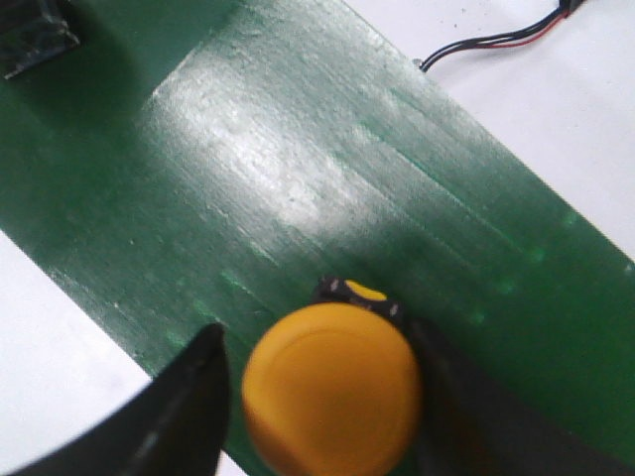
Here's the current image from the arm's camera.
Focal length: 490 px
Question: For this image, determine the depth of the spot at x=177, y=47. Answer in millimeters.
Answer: Approximately 181 mm.

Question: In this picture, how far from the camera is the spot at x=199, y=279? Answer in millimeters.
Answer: Approximately 178 mm.

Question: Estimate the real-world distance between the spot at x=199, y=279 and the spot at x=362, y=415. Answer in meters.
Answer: Approximately 0.098 m.

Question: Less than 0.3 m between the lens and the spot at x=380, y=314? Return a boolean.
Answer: True

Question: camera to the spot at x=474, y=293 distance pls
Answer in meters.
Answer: Approximately 0.170 m.

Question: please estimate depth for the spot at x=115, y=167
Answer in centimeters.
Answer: Approximately 18.1 cm.

